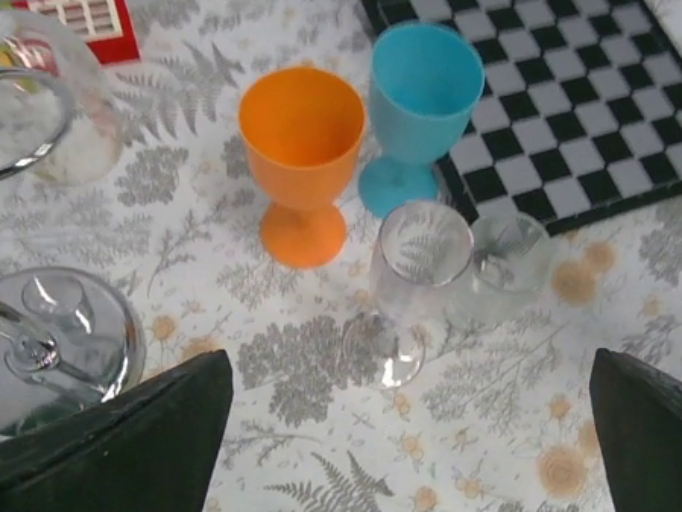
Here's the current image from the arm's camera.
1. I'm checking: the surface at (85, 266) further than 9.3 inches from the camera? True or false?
true
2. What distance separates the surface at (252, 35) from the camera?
27 inches
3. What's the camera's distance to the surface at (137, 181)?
24 inches
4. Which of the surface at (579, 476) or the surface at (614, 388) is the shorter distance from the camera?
the surface at (614, 388)
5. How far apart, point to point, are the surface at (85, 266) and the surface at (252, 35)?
11 inches
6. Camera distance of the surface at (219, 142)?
25 inches
